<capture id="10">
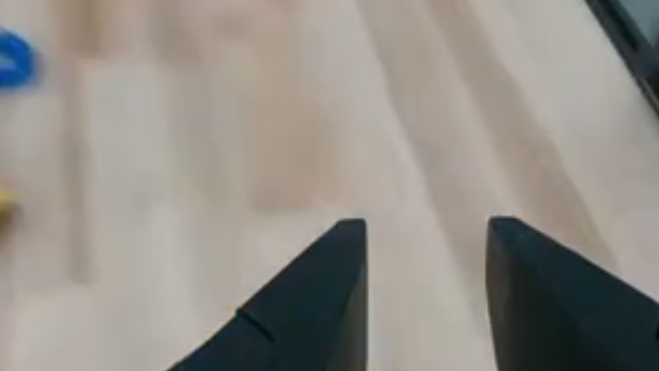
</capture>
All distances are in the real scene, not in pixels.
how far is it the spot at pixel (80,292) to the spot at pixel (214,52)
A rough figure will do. roughly 17 centimetres
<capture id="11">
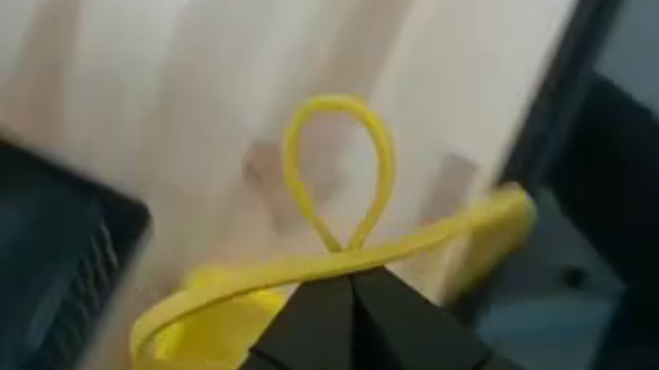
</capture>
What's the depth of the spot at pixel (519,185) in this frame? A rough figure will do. roughly 30 centimetres
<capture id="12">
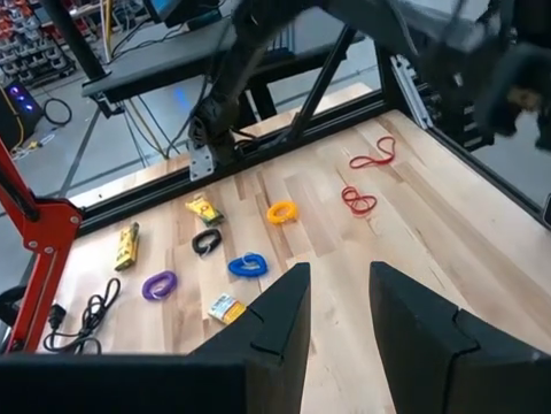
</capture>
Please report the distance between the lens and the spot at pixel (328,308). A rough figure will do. roughly 45 centimetres
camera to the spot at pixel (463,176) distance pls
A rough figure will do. roughly 55 centimetres
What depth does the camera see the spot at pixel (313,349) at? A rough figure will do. roughly 42 centimetres
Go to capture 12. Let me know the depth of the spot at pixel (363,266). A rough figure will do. roughly 48 centimetres
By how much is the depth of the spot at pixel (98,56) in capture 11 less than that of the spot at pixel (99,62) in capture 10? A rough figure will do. 22 centimetres
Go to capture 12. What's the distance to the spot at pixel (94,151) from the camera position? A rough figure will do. roughly 368 centimetres
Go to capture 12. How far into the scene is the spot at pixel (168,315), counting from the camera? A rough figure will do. roughly 54 centimetres
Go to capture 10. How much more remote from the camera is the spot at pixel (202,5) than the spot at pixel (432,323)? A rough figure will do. roughly 13 centimetres
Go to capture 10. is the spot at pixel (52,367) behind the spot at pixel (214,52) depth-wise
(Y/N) N
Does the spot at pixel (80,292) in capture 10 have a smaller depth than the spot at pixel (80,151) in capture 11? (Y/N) N
